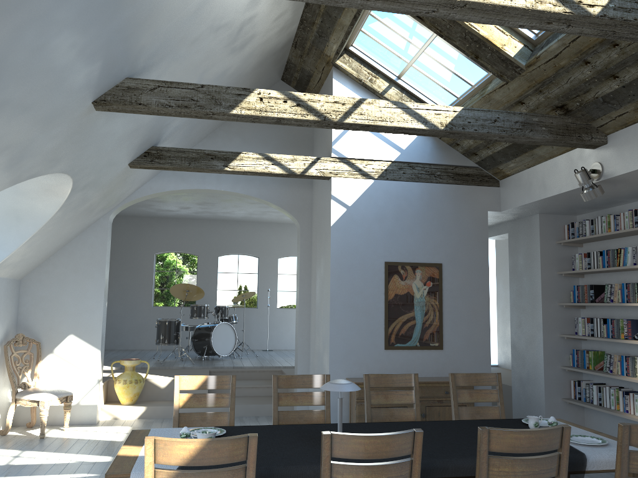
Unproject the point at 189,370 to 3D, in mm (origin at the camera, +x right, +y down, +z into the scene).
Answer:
(-2091, 2111, 8892)

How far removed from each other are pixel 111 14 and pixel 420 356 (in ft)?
16.2

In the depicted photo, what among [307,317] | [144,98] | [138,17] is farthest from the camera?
[307,317]

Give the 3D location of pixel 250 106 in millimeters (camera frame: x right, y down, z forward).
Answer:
(-567, -1090, 4548)

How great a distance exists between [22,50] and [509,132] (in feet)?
12.7

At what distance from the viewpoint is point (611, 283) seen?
21.6ft

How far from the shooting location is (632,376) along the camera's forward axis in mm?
5946

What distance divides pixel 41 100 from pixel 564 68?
4123 mm

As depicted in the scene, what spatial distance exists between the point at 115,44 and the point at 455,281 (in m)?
4.69

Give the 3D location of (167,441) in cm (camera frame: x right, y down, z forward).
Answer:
(-62, 83, 227)

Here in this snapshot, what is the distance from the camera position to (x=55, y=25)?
317 centimetres

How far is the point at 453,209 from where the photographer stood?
22.7 ft

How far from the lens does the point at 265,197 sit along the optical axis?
25.5ft

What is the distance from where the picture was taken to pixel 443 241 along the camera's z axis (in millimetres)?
6854

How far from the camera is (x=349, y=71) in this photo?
6748 millimetres

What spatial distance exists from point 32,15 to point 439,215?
504 cm

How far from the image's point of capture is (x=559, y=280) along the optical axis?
7.10m

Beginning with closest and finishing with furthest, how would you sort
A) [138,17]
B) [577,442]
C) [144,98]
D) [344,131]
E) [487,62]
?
[577,442] < [138,17] < [144,98] < [487,62] < [344,131]

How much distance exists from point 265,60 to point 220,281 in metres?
6.98

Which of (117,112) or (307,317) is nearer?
(117,112)

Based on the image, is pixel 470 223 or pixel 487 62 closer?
pixel 487 62

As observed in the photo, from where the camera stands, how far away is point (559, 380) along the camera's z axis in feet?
22.8

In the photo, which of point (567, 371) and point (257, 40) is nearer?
point (257, 40)
